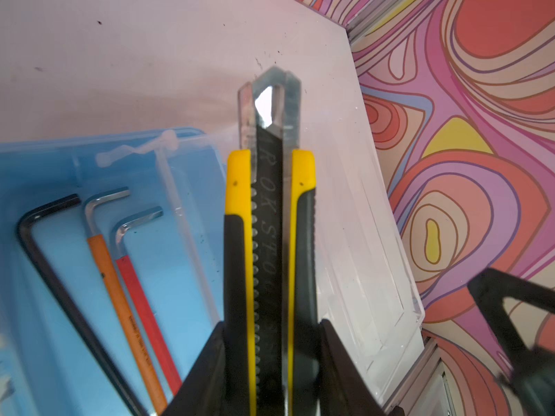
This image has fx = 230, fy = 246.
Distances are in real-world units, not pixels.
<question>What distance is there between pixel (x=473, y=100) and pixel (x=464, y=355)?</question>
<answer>0.496 m</answer>
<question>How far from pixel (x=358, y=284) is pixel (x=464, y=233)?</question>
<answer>0.268 m</answer>
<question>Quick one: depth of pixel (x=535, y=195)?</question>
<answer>0.415 m</answer>
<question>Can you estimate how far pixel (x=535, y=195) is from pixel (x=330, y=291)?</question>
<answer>0.386 m</answer>
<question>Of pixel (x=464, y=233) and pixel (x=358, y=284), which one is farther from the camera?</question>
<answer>pixel (x=464, y=233)</answer>
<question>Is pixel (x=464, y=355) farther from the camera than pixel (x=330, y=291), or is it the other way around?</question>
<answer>pixel (x=464, y=355)</answer>
